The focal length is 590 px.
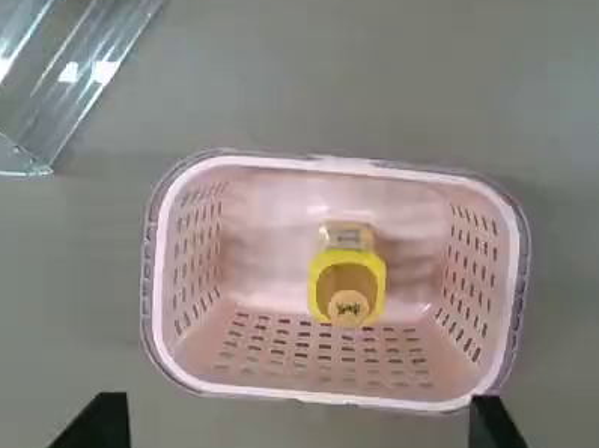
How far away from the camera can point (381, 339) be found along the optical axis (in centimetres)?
59.3

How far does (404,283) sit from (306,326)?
4.54 inches

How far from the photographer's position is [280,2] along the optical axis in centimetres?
59.4

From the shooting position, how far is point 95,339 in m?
0.658

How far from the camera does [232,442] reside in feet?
2.194

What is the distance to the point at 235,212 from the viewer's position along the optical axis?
2.036 ft

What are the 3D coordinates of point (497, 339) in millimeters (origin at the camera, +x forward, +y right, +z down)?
(458, 158, 92)

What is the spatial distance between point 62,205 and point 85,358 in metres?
0.172

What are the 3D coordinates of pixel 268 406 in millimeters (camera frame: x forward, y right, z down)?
(661, -34, 205)

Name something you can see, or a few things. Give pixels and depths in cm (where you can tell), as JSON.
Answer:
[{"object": "slim yellow plastic bottle", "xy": [342, 284], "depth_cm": 43.4}, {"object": "square pink mesh basket", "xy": [190, 343]}]

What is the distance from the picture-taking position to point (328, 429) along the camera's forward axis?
2.167 feet

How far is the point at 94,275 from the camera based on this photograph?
0.647 m

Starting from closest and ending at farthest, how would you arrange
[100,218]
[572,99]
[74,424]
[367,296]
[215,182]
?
[74,424] → [367,296] → [215,182] → [572,99] → [100,218]

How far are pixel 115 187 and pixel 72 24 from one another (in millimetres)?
171

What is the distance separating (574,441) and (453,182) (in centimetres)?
39.8

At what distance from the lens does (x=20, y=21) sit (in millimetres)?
606

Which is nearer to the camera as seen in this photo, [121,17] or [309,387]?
[309,387]

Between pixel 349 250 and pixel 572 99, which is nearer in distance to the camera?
pixel 349 250
